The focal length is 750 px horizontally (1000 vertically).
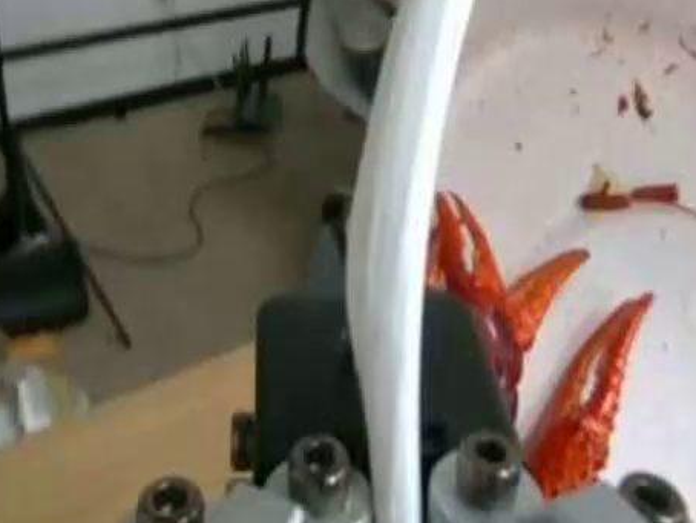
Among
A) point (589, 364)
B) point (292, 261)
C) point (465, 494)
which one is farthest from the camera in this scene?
point (292, 261)

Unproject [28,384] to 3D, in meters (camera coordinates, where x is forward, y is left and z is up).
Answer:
(1.589, 0.707, -0.204)

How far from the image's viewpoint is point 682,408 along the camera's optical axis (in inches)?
8.42

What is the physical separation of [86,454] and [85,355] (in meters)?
1.52

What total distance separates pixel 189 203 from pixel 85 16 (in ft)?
2.50

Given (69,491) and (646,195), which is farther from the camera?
(69,491)

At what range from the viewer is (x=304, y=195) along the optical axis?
8.940ft

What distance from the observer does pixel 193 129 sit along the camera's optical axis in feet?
9.87

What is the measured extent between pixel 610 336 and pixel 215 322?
201.8 cm

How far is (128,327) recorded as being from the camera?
211.7cm

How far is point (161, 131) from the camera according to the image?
9.789 ft

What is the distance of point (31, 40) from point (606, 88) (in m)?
2.92

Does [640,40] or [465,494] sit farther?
[640,40]

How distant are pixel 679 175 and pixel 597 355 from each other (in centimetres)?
5.0

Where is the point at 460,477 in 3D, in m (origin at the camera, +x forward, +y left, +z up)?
(0.103, -0.015, -0.022)

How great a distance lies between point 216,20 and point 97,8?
1.572 ft

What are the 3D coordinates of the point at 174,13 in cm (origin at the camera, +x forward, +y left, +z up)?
(305.7, 72.4, 77.1)

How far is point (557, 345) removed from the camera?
207 millimetres

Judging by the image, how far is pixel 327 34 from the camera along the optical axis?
6.758 ft

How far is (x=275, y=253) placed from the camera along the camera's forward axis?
244.1 centimetres

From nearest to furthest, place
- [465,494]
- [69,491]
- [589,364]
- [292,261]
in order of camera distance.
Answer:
[465,494]
[589,364]
[69,491]
[292,261]

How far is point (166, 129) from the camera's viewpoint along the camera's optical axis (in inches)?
117.62
